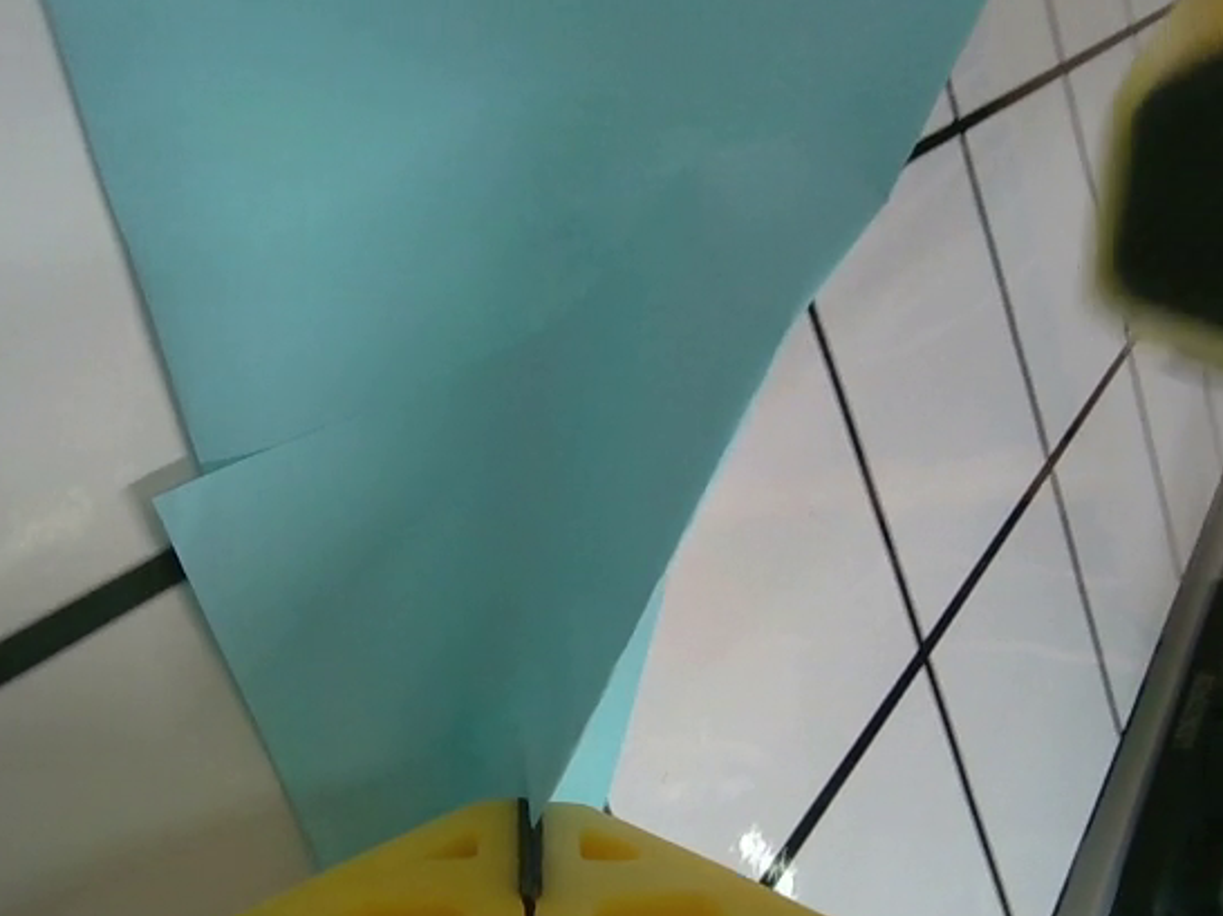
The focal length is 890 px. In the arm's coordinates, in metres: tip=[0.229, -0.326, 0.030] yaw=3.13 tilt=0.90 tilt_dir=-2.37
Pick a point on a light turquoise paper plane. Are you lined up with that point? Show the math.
Light turquoise paper plane: pixel (480, 245)
Spot straight below the gripper: (448, 825)
Gap right in the image: about 0.005 m
Gap up in the image: about 0.074 m
Image right, in the arm's axes = (cos(yaw), sin(yaw)) = (cos(3.13), sin(3.13)) = (-1.000, 0.012)
Image up, in the arm's axes = (-sin(yaw), cos(yaw)) = (-0.012, -1.000)
Move = gap right * image right + gap up * image up = 0.005 * (-1.000, 0.012) + 0.074 * (-0.012, -1.000) = (-0.006, -0.074) m
Target = tip + move = (0.229, -0.326) + (-0.006, -0.074) = (0.223, -0.400) m
Length of the move = sqrt((-0.006)^2 + (-0.074)^2) = 0.074 m
Lined up (within 0.02 m)? 0.074 >= 0.02, so no
